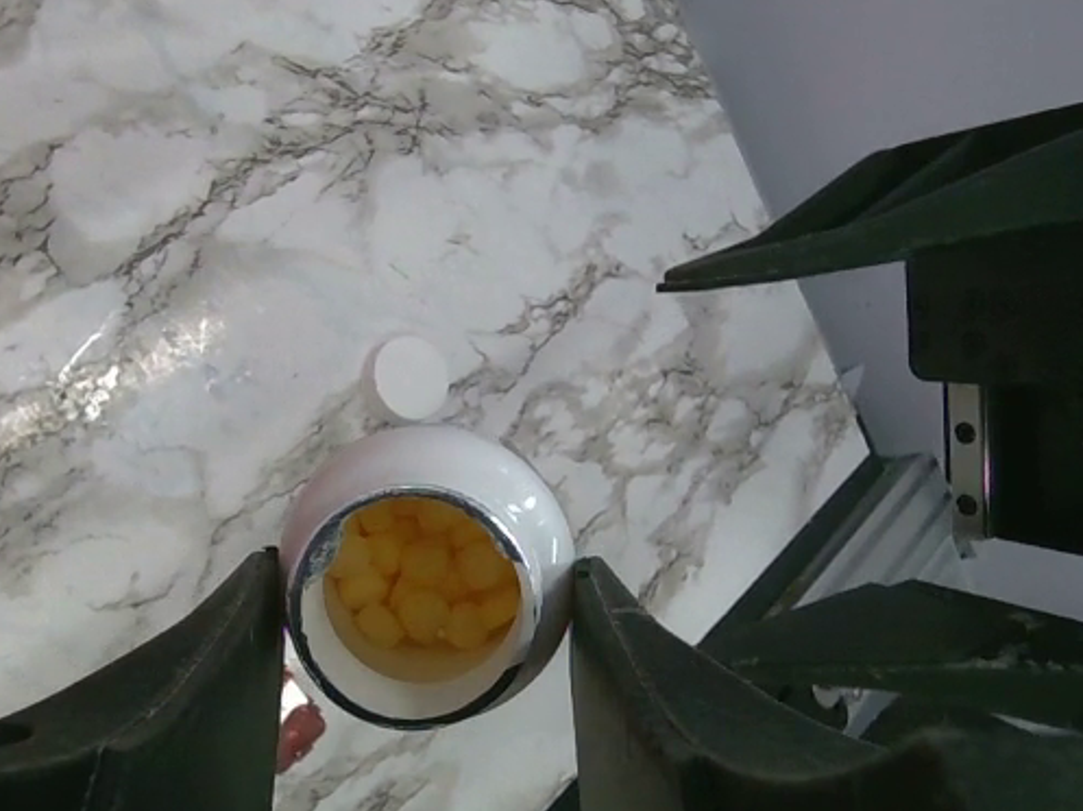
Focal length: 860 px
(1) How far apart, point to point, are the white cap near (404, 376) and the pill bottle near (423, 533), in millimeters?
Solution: Between the white cap near (404, 376) and the pill bottle near (423, 533), the distance is 254 millimeters.
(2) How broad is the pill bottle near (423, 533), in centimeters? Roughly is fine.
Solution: The span of the pill bottle near (423, 533) from edge to edge is 4 centimeters.
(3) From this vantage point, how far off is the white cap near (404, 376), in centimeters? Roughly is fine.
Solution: Along the camera's viewing axis, the white cap near (404, 376) is 39 centimeters out.
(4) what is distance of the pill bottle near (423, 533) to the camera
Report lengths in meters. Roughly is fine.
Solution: The depth of the pill bottle near (423, 533) is 0.14 meters.
